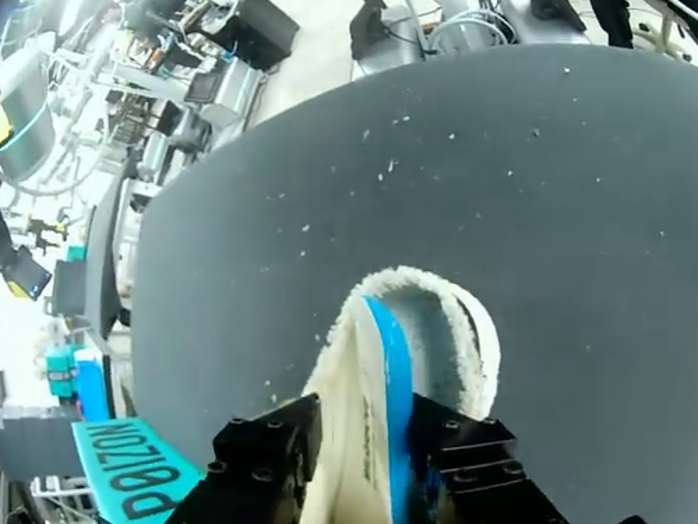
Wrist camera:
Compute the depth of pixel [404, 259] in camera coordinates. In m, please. 0.17
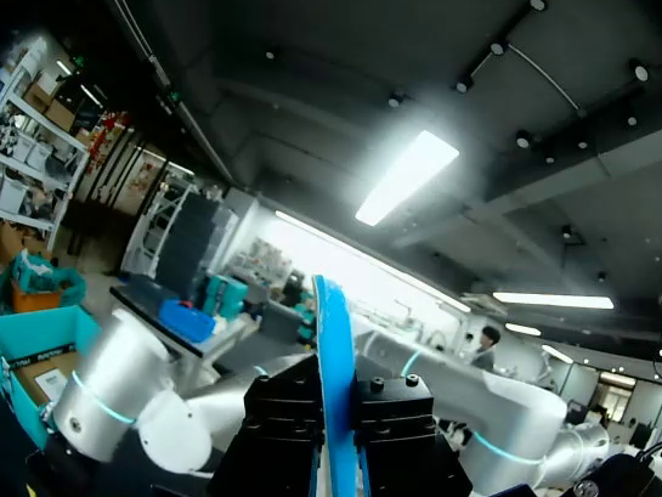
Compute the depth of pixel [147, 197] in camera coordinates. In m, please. 3.83
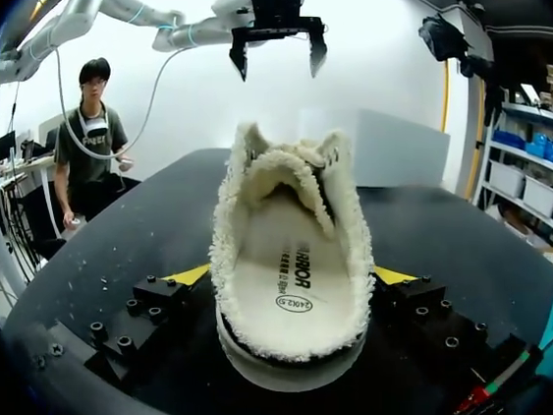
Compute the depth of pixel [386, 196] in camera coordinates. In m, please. 0.32
